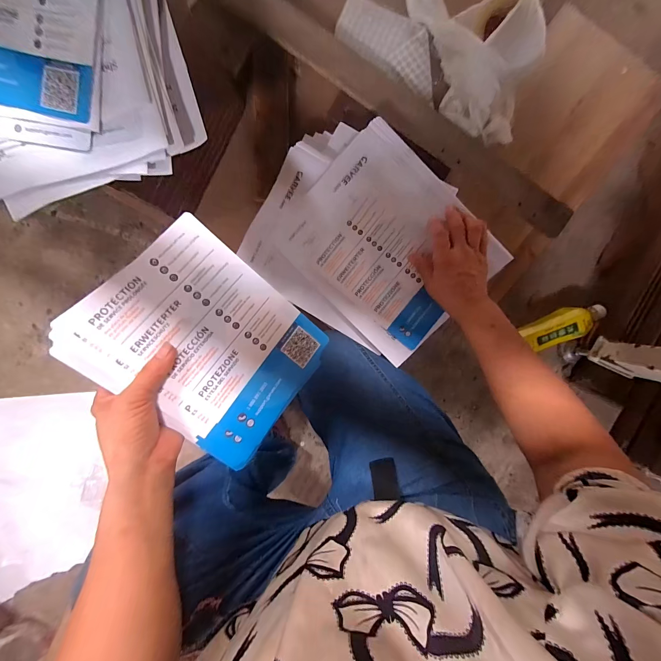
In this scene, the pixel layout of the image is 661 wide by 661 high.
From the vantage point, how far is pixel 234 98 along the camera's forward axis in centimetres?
50.1

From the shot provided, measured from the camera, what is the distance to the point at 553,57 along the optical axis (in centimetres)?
64.2

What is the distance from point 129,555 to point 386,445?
286mm

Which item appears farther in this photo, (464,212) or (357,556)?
(464,212)

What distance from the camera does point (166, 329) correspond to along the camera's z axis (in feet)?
0.96

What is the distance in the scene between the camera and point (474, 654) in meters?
0.15

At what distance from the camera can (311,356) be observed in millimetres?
363

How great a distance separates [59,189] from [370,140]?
384 millimetres

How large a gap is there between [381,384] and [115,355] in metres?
0.32

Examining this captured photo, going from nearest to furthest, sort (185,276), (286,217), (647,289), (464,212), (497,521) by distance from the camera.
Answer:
1. (185,276)
2. (497,521)
3. (464,212)
4. (286,217)
5. (647,289)

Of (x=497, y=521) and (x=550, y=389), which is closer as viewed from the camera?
(x=550, y=389)

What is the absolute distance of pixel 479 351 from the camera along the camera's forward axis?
1.191 feet

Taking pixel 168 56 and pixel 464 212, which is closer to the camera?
pixel 168 56

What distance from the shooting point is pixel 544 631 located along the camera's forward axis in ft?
0.50

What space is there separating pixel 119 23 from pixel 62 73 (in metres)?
0.07

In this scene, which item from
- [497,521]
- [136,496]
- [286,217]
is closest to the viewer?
[136,496]

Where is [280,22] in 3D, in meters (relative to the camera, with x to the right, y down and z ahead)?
(-0.078, -0.478, 0.457)

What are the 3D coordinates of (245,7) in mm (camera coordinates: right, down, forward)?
(-135, -509, 464)

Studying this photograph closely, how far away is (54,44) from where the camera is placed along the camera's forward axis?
28.4 centimetres

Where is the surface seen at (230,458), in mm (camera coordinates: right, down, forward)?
(-105, 135, 309)

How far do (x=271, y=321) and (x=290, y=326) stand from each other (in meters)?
0.02

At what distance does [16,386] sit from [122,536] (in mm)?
806

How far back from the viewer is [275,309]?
0.34m
